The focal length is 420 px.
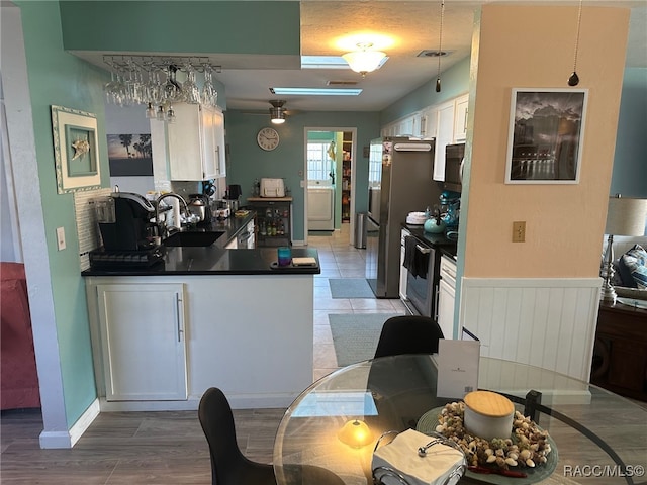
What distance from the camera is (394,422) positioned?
1643 millimetres

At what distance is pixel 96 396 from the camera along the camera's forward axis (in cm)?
268

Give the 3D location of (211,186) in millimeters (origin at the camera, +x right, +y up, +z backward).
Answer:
(-1360, 683, -5148)

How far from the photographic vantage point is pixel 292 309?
266 cm

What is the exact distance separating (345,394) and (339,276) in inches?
162

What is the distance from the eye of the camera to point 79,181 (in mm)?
2441

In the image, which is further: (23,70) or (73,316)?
(73,316)

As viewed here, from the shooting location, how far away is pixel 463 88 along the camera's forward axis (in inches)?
148

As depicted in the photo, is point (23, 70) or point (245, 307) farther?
point (245, 307)

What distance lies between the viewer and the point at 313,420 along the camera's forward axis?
5.51 ft

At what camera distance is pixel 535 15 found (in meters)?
2.33

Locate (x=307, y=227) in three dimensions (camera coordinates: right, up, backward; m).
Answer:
(-0.33, 0.31, -8.84)

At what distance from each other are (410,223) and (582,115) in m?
2.23

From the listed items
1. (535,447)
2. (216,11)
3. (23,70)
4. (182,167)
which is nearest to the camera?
(535,447)

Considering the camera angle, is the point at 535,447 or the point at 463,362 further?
the point at 463,362

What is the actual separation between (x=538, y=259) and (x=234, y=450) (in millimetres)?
2055

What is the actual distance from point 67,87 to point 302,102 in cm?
495

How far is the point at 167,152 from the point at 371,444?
11.0 ft

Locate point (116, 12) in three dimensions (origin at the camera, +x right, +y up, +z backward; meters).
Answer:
(-1.14, 1.27, -2.33)

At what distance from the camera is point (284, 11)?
7.77 ft

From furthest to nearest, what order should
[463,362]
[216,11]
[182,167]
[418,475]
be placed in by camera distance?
[182,167] > [216,11] > [463,362] > [418,475]

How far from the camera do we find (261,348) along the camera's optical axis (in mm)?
2691

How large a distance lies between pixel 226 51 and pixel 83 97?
911mm
